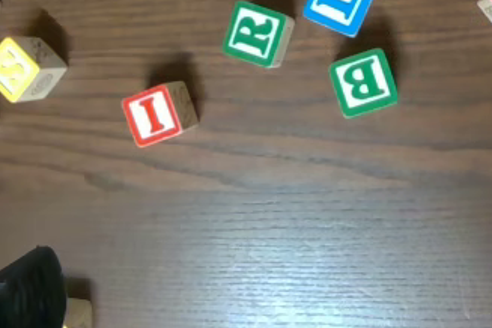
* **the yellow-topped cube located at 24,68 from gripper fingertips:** 0.25 meters
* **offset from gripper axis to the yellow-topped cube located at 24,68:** left: 0.15 meters; down: 0.03 meters
